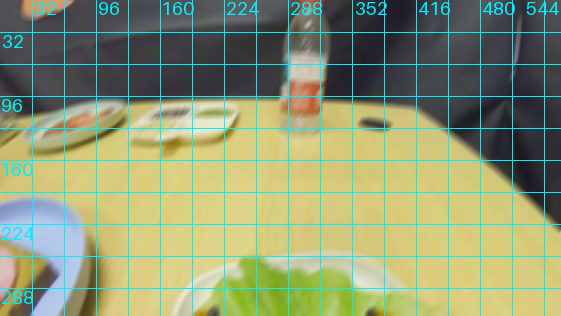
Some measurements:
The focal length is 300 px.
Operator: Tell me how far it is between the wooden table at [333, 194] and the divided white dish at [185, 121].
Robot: 28 centimeters
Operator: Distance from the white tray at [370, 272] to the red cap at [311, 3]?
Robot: 38 centimeters
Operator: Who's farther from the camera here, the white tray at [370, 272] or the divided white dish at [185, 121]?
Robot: the divided white dish
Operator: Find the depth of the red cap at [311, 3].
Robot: 36 centimeters
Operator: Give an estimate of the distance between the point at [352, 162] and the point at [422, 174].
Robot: 9 centimeters
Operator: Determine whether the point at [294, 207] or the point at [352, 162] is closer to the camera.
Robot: the point at [294, 207]
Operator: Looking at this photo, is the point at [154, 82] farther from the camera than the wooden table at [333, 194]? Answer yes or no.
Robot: yes
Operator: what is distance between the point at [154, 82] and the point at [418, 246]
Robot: 75 centimeters
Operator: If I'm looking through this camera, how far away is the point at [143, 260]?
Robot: 20 centimeters
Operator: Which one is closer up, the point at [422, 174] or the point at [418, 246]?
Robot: the point at [418, 246]
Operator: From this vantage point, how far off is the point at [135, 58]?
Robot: 68 centimeters
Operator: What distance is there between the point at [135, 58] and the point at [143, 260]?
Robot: 69 centimeters
